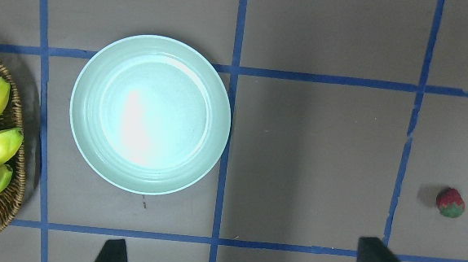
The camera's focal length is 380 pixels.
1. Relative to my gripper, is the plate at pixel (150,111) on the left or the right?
left
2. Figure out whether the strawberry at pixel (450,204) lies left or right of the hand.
right
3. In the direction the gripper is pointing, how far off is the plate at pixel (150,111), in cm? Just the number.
33
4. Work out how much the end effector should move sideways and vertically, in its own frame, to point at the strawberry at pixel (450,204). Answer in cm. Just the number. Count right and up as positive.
[29, -9]
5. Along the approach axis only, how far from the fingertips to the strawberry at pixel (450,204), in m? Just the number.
0.33
